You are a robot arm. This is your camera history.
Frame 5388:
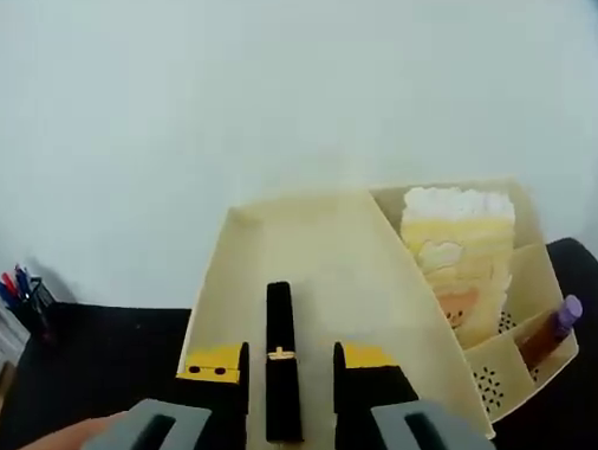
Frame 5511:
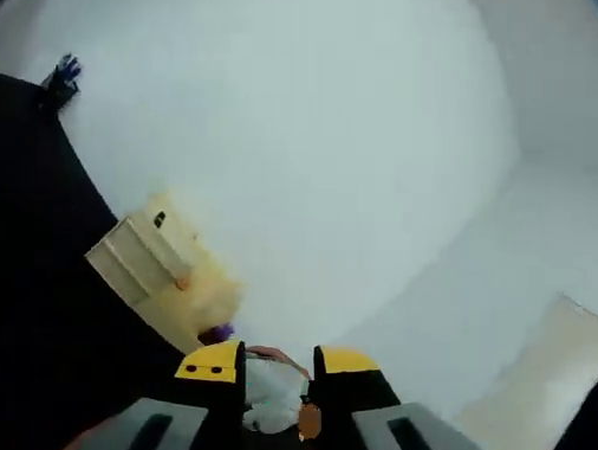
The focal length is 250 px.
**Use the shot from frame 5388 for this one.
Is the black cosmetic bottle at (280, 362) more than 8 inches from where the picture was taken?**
Nope.

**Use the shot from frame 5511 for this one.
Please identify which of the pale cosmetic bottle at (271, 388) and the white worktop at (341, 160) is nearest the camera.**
The pale cosmetic bottle.

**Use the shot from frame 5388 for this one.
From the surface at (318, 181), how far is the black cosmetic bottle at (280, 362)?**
6 inches.

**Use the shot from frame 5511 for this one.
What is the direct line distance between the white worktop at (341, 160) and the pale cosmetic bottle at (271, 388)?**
22 inches.

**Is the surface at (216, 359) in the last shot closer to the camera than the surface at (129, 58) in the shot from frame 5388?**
Yep.

